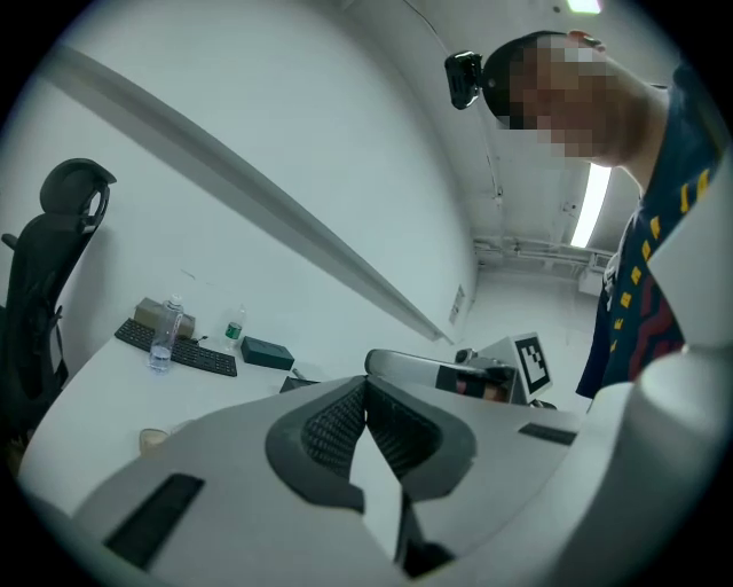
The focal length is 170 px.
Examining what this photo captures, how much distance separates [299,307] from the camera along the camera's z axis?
0.934 metres

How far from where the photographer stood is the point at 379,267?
109.2cm

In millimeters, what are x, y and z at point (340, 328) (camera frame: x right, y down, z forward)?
(-178, 244, 1158)

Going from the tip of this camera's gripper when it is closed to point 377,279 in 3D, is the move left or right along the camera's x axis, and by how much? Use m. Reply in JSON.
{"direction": "right", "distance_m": 0.067}

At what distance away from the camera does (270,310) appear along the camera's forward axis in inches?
32.56

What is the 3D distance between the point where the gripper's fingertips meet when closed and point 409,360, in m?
0.034

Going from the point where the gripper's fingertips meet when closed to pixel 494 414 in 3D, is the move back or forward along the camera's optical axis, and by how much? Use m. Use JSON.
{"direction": "back", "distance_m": 0.060}

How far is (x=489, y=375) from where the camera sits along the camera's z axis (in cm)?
12.1

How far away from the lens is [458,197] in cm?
181.8

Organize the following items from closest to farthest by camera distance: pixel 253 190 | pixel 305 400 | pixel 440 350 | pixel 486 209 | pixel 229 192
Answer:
pixel 305 400 < pixel 229 192 < pixel 253 190 < pixel 486 209 < pixel 440 350

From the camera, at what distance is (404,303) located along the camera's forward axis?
1.521 metres

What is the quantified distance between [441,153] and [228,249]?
2010 mm

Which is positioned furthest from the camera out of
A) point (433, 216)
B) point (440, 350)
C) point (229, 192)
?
point (440, 350)

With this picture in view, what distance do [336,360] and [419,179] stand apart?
61.19 inches

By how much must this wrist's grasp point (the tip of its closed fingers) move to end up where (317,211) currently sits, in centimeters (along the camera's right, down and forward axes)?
(-23.6, -43.2, 63.5)

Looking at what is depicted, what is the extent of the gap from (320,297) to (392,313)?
2.416 feet

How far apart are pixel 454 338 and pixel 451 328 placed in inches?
11.42

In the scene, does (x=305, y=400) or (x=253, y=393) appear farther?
(x=253, y=393)

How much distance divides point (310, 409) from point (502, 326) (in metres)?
3.178

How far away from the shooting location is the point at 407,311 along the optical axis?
167.7cm

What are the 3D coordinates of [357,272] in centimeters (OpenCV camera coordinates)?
(-6.0, -13.9, 116.2)

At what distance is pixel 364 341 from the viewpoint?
1.348 metres

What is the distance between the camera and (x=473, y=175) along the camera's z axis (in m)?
1.552

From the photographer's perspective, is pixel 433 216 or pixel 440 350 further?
pixel 440 350

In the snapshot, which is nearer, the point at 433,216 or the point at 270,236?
the point at 270,236

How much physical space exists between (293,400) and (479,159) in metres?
2.277

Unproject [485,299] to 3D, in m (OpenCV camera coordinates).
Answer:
(2.057, 0.122, 2.669)
